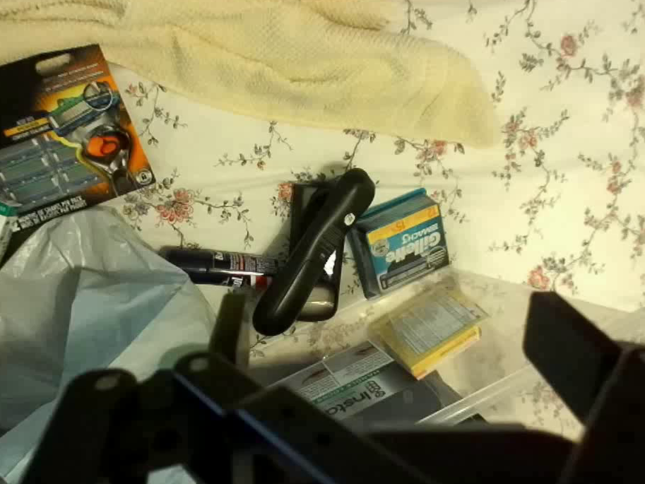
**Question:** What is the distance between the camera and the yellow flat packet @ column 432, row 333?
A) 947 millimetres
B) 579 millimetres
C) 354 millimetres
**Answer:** B)

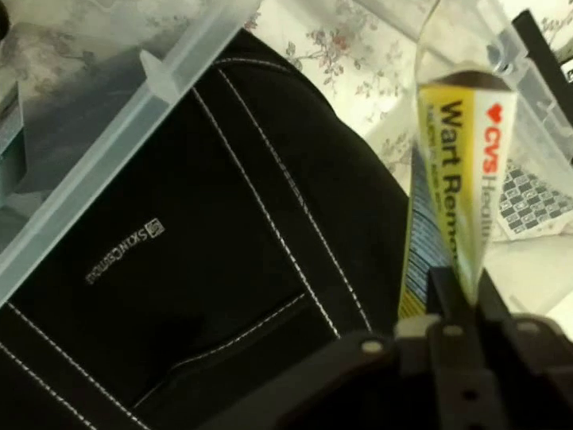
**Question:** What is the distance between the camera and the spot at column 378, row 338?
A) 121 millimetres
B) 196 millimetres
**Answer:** A)

